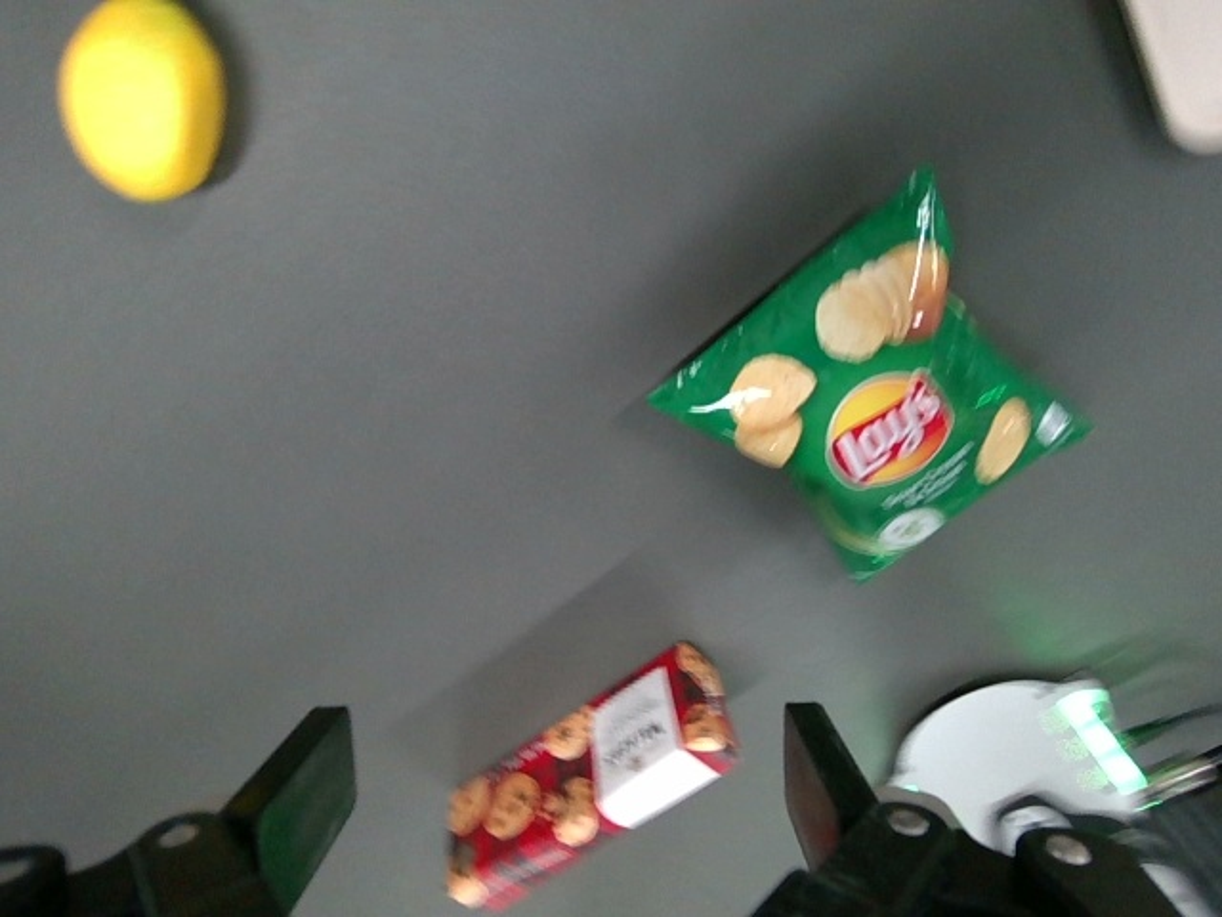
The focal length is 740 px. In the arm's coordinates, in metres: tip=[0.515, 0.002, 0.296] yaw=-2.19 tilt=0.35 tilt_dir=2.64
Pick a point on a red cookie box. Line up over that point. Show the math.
Red cookie box: at (594, 772)
Spot straight below the gripper: (566, 312)
Offset right in the image ≈ 0.006 m
Offset up in the image ≈ -0.306 m
Image right, in the arm's axes = (cos(yaw), sin(yaw)) = (cos(-2.19), sin(-2.19)) = (-0.580, -0.814)
Image up, in the arm's axes = (-sin(yaw), cos(yaw)) = (0.814, -0.580)
Move = offset right · image right + offset up · image up = 0.006 · (-0.580, -0.814) + (-0.306) · (0.814, -0.580) = (-0.253, 0.173) m
Goal = tip + move = (0.515, 0.002) + (-0.253, 0.173) = (0.262, 0.175) m
Distance to move = √((-0.253)² + 0.173²) = 0.306 m
Lined up before moving (within 0.02 m)? 0.306 ≥ 0.02, so no
